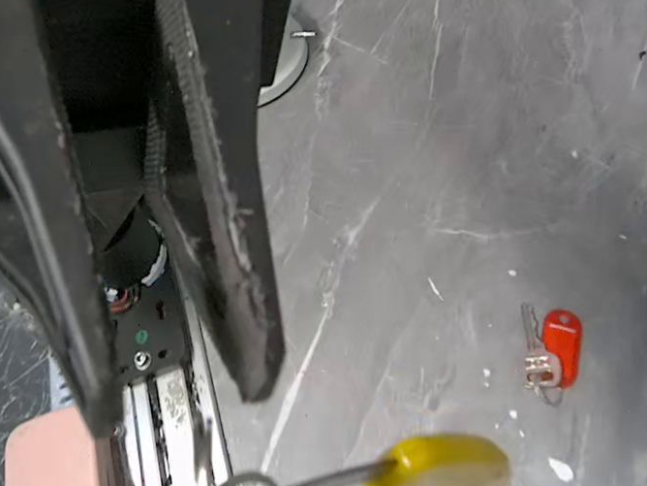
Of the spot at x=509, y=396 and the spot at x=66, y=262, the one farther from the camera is the spot at x=509, y=396.
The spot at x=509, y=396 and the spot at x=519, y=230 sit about 11.2 cm from each other.
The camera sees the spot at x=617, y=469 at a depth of 41.6 cm.
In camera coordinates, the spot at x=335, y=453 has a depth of 44.4 cm.
